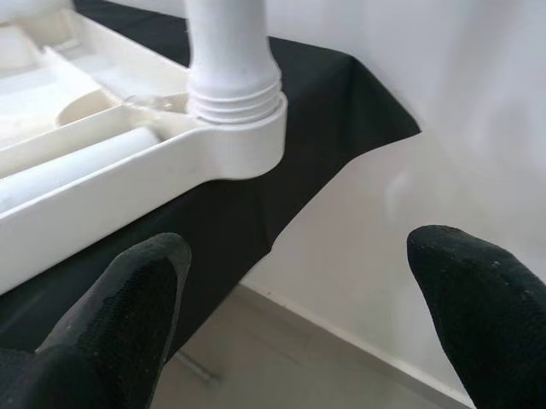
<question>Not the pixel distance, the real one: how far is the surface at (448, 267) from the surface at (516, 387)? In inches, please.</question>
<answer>About 1.0 in.</answer>
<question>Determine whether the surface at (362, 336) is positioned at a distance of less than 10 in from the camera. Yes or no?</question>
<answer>No.</answer>
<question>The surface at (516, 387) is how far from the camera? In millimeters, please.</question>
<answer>About 63 mm.</answer>
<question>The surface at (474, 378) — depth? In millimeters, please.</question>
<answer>About 73 mm.</answer>
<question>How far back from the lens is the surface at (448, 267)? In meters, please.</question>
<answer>About 0.082 m.</answer>
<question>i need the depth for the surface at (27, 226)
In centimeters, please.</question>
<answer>About 15.0 cm.</answer>
